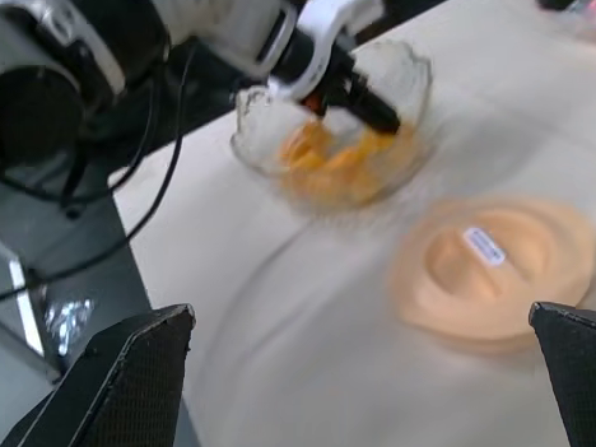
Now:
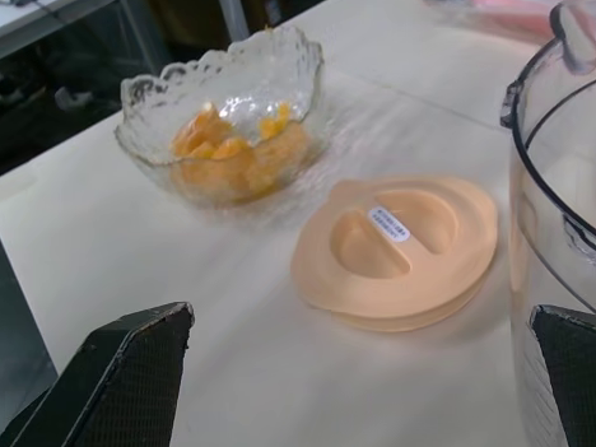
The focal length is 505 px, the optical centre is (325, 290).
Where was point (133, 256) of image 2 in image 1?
[239, 253]
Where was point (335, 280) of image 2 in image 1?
[427, 297]
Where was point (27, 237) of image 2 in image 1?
[147, 227]
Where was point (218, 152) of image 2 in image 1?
[322, 163]
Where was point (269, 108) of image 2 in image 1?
hidden
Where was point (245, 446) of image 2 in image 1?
[330, 443]
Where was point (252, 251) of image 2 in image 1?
[349, 259]
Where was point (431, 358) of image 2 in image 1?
[515, 383]
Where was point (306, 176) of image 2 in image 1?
[407, 188]
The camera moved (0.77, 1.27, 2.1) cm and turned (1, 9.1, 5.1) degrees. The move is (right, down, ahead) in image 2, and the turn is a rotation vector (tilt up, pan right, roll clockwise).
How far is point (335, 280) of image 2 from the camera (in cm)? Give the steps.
In image 1: (427, 297)
Lens distortion: small
With the camera's turn undone = (427, 297) rotated by (-1, -9.1, -5.1) degrees = (346, 300)
Parallax in y = 300 - 280 = 20 px
Pixels from centre = 300 - 290 = 10 px
Depth = (focal length * move down - pixels from centre * move ahead) / parallax = (505 * 1.27 - 10 * 2.1) / 20 = (641.35 - 21) / 20 = 620.35 / 20 = 31.0 cm
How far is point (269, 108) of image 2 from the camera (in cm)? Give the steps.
In image 1: hidden, so can't triangulate
Depth by eye ≈ 45.9 cm
